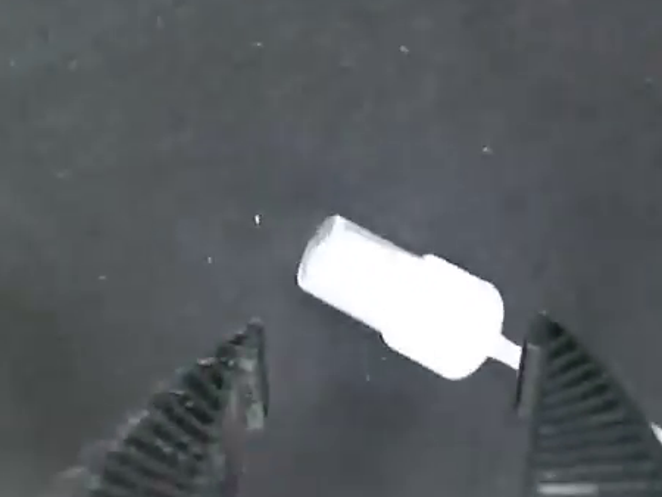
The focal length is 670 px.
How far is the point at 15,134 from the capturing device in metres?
0.132

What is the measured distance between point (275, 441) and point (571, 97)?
0.112m

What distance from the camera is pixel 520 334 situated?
0.565ft

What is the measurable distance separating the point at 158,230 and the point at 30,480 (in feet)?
0.260

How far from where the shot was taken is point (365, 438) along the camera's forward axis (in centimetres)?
18.1

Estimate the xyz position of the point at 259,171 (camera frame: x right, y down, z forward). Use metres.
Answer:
(-0.015, -0.017, 0.143)

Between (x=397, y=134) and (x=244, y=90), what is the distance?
3.4cm

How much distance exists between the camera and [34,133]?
13.2cm

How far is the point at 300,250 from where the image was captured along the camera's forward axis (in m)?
0.153

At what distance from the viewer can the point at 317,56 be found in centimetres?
13.3

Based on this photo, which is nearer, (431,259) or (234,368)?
(234,368)

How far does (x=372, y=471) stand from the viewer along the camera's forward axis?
7.37 inches

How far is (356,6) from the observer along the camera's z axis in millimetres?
130

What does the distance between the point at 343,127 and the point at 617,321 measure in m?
0.092

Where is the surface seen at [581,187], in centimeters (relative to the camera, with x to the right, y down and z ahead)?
(5.8, -1.4, 15.5)

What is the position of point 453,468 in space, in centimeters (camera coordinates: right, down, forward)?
(3.5, 6.3, 19.1)

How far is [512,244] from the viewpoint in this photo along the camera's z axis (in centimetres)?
16.0

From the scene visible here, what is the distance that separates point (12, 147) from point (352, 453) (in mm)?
115

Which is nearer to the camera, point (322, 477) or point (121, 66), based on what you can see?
point (121, 66)

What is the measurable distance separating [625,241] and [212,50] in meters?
0.107
